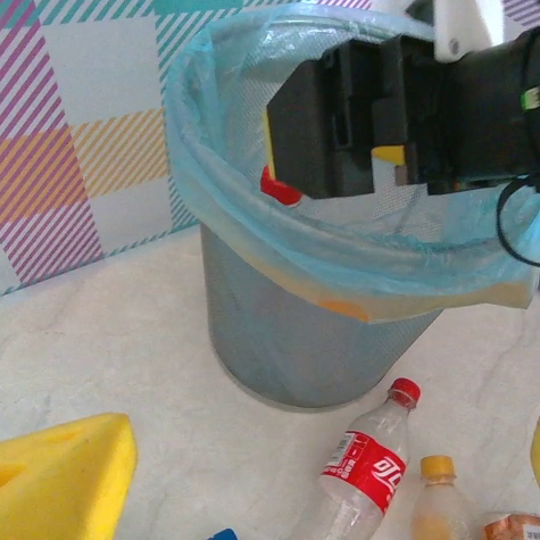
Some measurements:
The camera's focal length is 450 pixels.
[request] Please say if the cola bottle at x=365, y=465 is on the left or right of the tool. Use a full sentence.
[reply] To center on the cola bottle at x=365, y=465, the arm must translate right.
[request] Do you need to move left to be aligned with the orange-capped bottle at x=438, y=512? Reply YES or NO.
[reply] NO
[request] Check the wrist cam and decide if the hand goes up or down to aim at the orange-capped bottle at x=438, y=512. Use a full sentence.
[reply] In the gripper's camera frame, the direction toward the orange-capped bottle at x=438, y=512 is down.
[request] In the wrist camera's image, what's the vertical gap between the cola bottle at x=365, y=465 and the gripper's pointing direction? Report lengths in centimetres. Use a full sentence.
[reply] The up/down offset of the cola bottle at x=365, y=465 from the tool axis, in the gripper frame, is 24.0 cm down.
